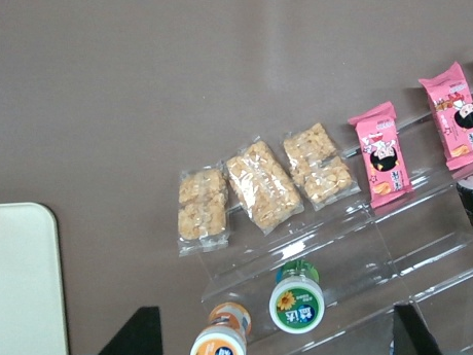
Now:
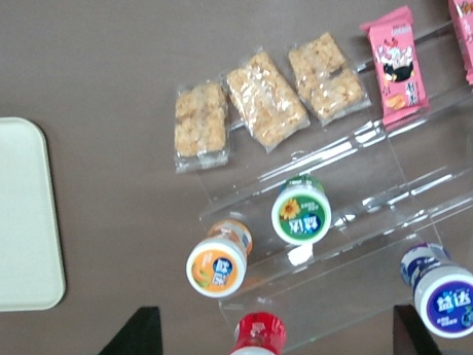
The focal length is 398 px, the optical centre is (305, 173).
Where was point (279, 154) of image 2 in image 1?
[275, 236]
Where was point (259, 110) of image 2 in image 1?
[257, 195]
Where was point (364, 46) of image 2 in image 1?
[352, 133]
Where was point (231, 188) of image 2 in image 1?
[231, 267]
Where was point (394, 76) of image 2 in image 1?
[380, 166]
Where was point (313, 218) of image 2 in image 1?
[307, 309]
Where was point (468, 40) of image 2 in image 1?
[446, 132]
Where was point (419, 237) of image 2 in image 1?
hidden
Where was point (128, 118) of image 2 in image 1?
[134, 201]
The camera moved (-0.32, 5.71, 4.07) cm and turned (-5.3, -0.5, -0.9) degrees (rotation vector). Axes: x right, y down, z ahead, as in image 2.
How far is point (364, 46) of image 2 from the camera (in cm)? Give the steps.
Match in image 1: (352, 133)
Lens distortion: small
With the camera's turn undone = (352, 133) rotated by (5.3, 0.5, 0.9) degrees = (357, 96)
Parallax in y = 96 - 46 = 50 px
Pixels from centre = 96 - 173 = -77 px
Depth = (focal length * move down - pixels from centre * move ahead) / parallax = (398 * 5.71 - (-77) * 4.07) / 50 = (2272.58 - (-313.39)) / 50 = 2585.97 / 50 = 51.7 cm
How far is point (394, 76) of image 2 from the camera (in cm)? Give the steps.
Match in image 1: (380, 166)
Lens distortion: small
With the camera's turn undone = (380, 166) rotated by (5.3, 0.5, 0.9) degrees = (384, 130)
Parallax in y = 130 - 76 = 54 px
Pixels from centre = 130 - 173 = -43 px
Depth = (focal length * move down - pixels from centre * move ahead) / parallax = (398 * 5.71 - (-43) * 4.07) / 54 = (2272.58 - (-175.01)) / 54 = 2447.59 / 54 = 45.3 cm
